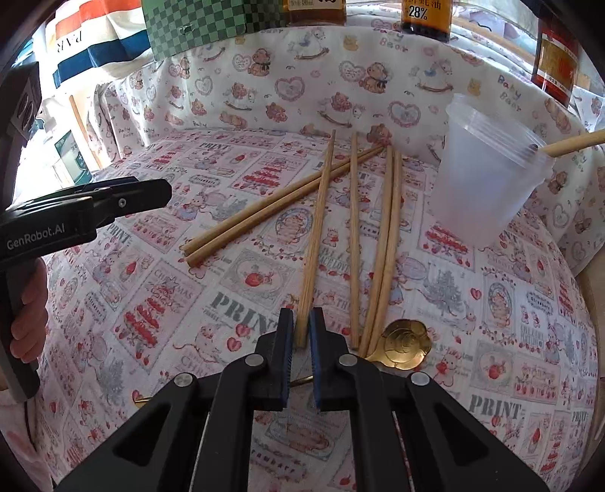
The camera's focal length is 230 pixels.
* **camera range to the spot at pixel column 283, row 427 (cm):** 10
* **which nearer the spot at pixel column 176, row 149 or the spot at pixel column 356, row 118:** spot at pixel column 356, row 118
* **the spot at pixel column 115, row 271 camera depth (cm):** 16
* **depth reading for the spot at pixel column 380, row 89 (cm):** 19
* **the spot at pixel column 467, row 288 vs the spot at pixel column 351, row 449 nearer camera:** spot at pixel column 351, row 449
